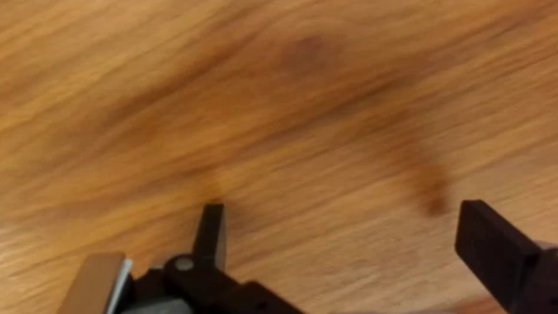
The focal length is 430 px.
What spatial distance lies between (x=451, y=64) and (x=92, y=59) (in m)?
0.113

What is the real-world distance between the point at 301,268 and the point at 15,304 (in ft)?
0.358

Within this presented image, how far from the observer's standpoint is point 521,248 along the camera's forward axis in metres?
0.126

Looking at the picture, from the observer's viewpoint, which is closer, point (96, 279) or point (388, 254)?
point (96, 279)

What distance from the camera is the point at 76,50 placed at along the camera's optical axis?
13.2 centimetres

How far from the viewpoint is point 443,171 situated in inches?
6.02

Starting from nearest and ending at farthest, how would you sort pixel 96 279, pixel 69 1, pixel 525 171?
pixel 96 279, pixel 69 1, pixel 525 171

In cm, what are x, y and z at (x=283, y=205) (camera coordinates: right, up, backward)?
(0.2, -1.7, -15.3)

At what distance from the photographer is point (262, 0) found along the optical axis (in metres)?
0.131

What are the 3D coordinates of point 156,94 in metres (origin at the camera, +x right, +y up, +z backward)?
(-0.039, 0.020, -0.138)

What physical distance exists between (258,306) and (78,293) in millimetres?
43

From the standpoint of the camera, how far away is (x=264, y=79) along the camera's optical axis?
0.454 ft

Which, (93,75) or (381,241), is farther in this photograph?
(381,241)

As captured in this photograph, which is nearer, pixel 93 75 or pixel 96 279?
pixel 96 279

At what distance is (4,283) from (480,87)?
0.182m

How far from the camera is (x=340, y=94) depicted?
0.142 meters

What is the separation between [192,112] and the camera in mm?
140

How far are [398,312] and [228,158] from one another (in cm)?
9.3

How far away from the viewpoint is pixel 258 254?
15.9 centimetres

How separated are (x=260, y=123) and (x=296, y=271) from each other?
0.195 feet

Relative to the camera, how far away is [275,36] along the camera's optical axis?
0.441 ft

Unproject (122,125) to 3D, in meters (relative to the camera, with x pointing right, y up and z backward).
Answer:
(-0.051, 0.010, -0.141)

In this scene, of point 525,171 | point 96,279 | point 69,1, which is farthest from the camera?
point 525,171
